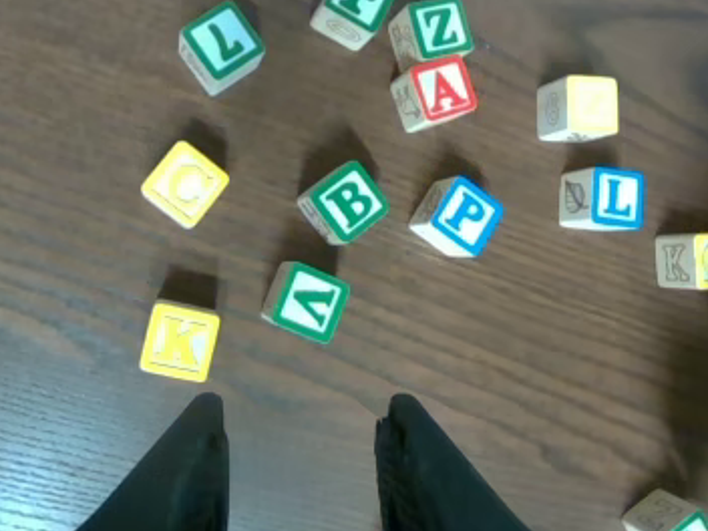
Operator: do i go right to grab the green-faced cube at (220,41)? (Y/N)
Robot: N
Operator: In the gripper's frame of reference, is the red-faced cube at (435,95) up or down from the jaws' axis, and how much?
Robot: down by 2.4 cm
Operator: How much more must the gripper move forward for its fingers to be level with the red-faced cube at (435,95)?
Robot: 24.5 cm
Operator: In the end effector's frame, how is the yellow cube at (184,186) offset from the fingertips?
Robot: left by 5.2 cm; down by 5.3 cm; forward by 19.8 cm
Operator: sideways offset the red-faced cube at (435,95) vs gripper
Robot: right by 6.8 cm
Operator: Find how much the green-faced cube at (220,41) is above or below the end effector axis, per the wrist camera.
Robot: up by 0.4 cm
